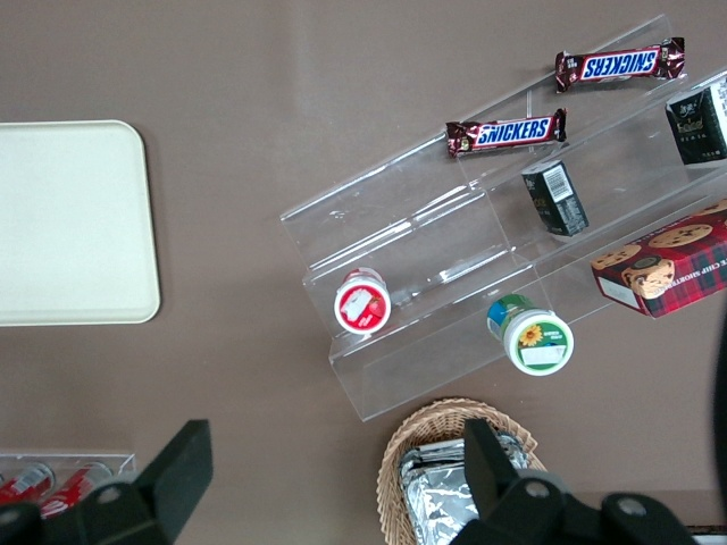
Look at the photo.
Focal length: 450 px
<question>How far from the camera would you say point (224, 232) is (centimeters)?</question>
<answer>~57.3 centimeters</answer>
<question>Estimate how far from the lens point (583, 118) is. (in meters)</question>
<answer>~0.544 meters</answer>
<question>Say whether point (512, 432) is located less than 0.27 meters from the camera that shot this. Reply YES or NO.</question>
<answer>NO</answer>
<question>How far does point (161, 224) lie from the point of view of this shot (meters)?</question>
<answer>~0.573 meters</answer>
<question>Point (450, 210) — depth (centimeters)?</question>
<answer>~56.4 centimeters</answer>
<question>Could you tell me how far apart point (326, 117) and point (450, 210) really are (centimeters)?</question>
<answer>~19.0 centimeters</answer>
